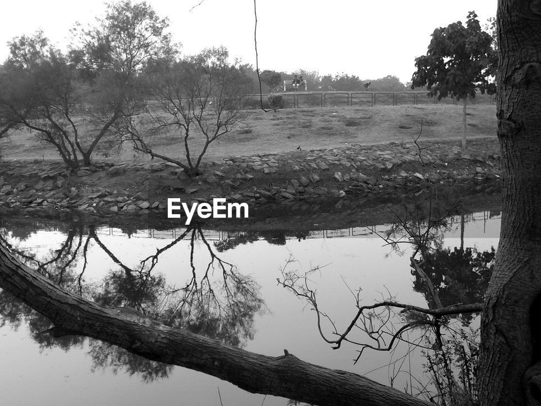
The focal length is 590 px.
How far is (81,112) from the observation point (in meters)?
22.6

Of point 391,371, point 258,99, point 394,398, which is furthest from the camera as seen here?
point 258,99

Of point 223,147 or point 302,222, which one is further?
point 223,147

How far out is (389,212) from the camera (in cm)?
1668

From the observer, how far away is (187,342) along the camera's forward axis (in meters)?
2.42

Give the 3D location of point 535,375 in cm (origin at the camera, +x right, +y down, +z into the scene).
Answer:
(79, 51, 176)

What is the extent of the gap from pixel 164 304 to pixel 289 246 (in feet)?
14.8

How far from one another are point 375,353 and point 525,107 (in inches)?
206

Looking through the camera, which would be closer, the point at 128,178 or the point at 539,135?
the point at 539,135

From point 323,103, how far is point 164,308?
29.1 metres

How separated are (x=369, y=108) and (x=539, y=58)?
3194 cm

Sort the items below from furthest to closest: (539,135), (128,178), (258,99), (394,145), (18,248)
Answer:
1. (258,99)
2. (394,145)
3. (128,178)
4. (18,248)
5. (539,135)

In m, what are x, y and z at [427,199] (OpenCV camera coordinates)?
(4.71, -0.12, 17.69)

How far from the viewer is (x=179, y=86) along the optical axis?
1978 cm

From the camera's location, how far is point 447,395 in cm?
492

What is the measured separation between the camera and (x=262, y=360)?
2.42 metres

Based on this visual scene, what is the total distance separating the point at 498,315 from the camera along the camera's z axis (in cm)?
187

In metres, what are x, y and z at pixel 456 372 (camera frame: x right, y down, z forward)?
(1.83, 1.66, 5.77)

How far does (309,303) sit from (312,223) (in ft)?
23.3

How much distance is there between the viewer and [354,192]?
20331 millimetres

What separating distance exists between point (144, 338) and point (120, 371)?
4.49 meters

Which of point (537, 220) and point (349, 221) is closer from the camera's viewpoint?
point (537, 220)

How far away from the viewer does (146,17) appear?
72.8ft
